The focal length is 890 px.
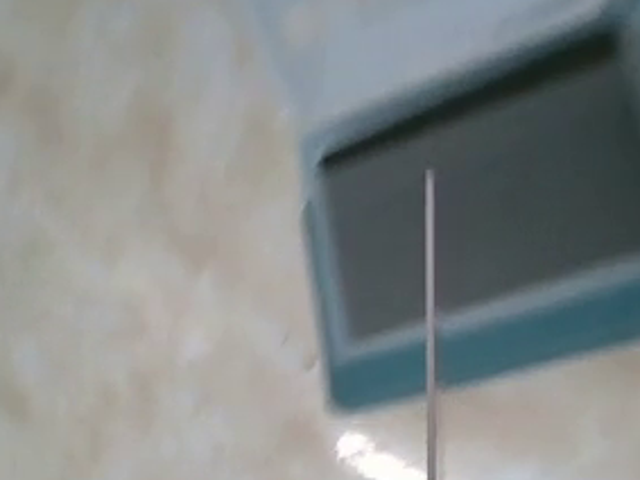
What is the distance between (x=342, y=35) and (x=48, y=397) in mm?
166

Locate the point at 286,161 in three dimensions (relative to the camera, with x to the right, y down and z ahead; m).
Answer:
(-0.009, -0.022, 0.263)

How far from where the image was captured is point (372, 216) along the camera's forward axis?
233 mm

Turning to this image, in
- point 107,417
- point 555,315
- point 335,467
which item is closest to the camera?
point 555,315

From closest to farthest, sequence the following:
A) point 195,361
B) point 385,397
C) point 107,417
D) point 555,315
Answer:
point 555,315 < point 385,397 < point 195,361 < point 107,417

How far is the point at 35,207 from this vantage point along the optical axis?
0.32m

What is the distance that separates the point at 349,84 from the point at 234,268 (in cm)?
6.8

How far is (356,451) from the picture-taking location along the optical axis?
0.24 meters

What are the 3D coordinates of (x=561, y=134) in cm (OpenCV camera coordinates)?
(5.6, -2.4, 20.4)

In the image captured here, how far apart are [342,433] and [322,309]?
0.123ft

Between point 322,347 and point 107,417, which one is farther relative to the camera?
point 107,417

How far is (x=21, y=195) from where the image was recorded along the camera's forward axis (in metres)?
0.33

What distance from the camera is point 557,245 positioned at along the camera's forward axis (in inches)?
7.91

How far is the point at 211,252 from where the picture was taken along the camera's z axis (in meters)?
0.28

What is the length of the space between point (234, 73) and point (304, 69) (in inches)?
1.33

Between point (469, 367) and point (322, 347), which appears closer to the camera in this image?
point (469, 367)

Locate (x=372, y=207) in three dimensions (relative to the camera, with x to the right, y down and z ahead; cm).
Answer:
(1.4, -0.8, 23.3)

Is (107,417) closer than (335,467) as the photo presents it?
No

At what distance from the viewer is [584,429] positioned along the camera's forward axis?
207mm

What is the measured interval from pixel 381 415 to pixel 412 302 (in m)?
0.04

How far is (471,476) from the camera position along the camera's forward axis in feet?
0.73

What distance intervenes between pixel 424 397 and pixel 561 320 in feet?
0.17

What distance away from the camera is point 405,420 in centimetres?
23.6
